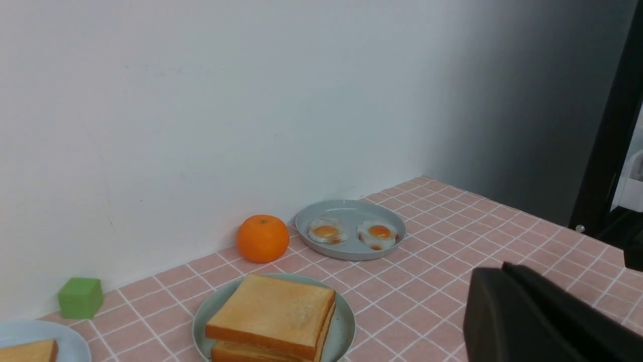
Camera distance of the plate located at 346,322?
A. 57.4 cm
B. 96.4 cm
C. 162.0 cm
A.
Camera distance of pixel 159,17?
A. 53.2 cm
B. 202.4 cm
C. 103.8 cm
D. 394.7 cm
A.
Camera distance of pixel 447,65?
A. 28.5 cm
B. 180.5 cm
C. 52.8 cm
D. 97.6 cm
D.
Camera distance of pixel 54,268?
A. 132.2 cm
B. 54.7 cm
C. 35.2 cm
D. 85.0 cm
B.
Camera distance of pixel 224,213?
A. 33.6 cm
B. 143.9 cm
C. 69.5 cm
C.
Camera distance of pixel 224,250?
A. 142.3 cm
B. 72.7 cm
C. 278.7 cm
B.
